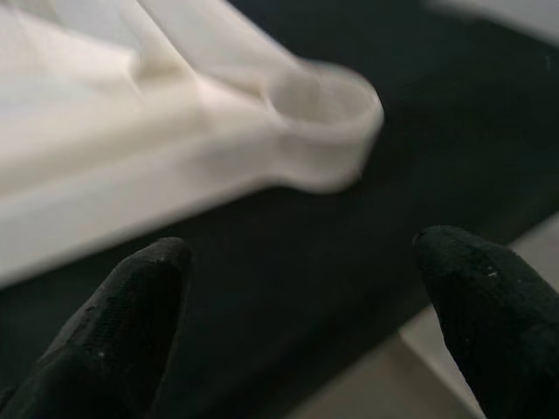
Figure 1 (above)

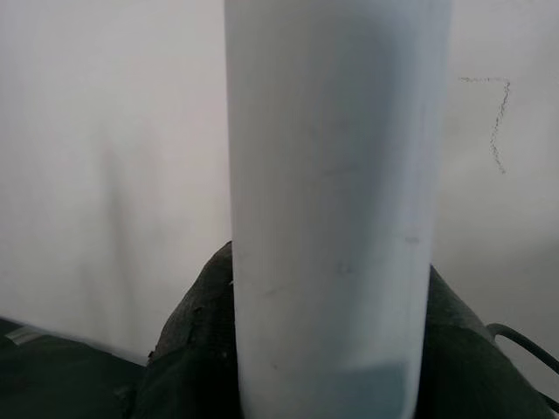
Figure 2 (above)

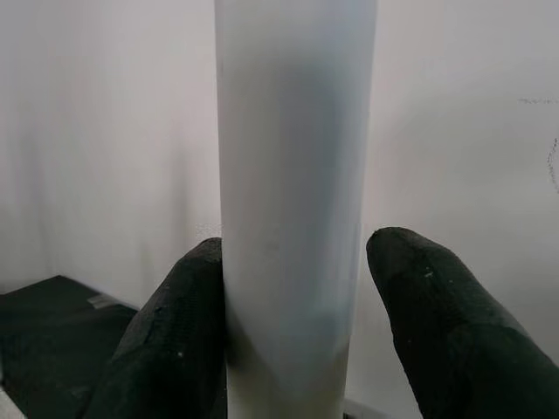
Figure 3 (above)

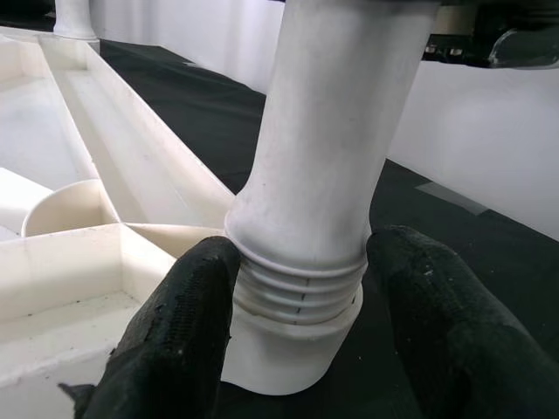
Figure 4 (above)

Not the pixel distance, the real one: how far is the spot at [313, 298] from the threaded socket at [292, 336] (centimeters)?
1.5 cm
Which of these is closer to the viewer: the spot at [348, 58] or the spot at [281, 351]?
The spot at [348, 58]
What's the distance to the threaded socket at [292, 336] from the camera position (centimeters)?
11.1 cm
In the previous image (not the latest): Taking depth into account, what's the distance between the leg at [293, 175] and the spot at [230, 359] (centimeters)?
4.5 cm
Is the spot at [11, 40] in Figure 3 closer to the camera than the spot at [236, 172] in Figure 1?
No
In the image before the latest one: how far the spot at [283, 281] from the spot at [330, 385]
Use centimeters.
3.0 cm
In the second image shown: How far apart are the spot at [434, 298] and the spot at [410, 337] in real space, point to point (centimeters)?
1.2 cm
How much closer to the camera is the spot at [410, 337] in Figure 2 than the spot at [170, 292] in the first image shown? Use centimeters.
2.1 cm
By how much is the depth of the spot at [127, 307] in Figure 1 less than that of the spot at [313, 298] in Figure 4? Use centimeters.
3.9 cm
